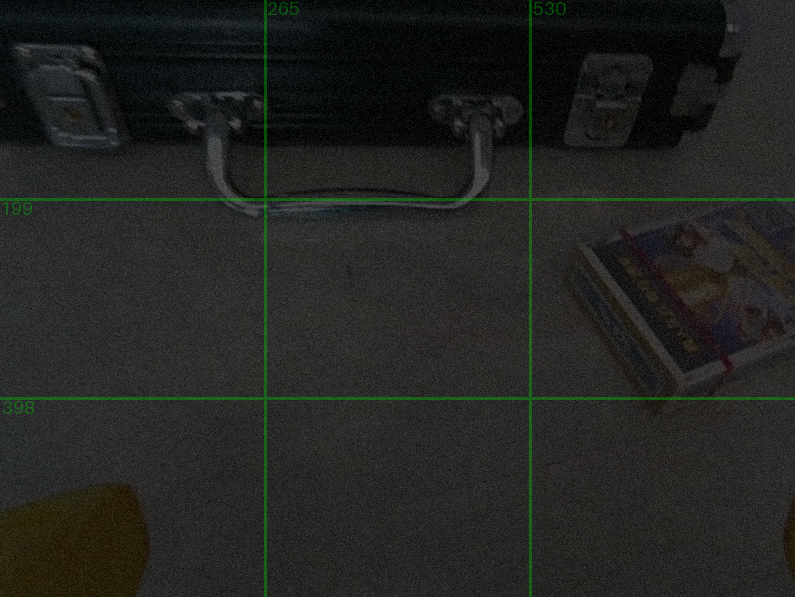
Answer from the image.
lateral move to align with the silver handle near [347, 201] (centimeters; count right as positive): -4.1
